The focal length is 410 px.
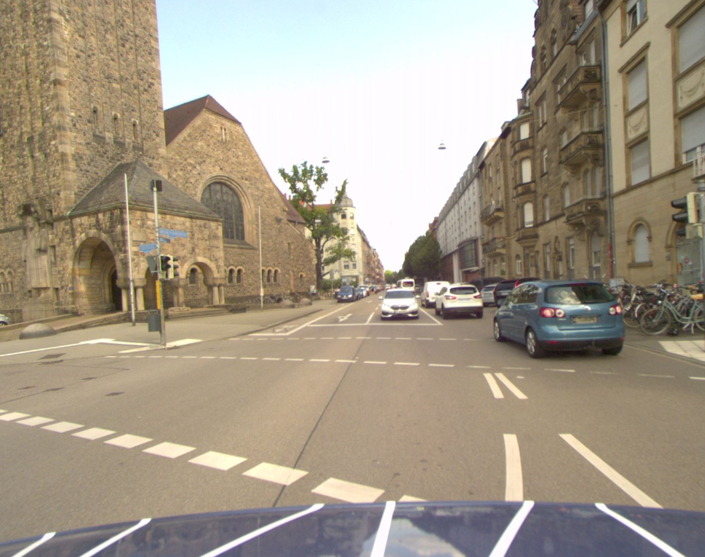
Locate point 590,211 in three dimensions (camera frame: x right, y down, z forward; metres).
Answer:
(14.22, -3.98, 23.00)

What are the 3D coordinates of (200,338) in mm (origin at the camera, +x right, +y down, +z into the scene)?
(-5968, 2450, 17066)

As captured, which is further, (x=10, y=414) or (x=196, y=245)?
(x=196, y=245)

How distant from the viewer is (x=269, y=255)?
44833 mm

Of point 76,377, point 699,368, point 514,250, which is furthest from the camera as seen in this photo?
point 514,250

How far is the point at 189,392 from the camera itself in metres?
7.55

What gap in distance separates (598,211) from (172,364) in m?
21.8

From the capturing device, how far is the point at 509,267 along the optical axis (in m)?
39.2

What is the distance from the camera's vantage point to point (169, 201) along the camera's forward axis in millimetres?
27667

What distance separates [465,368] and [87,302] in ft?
89.7

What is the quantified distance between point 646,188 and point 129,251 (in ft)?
82.3

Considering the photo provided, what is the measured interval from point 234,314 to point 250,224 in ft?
55.5

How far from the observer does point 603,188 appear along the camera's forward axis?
2142 centimetres

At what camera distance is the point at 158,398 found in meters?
7.20

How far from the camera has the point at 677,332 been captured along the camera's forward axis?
879 centimetres

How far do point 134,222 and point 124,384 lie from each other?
1868 cm

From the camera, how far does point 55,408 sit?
7.10 meters

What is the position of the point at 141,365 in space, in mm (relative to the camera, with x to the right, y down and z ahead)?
(-5562, 2356, 11499)

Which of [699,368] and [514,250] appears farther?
[514,250]

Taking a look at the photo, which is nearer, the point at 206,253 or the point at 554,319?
the point at 554,319

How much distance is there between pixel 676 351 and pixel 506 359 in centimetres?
354

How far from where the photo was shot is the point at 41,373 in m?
11.5

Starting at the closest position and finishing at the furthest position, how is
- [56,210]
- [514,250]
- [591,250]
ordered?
1. [591,250]
2. [56,210]
3. [514,250]
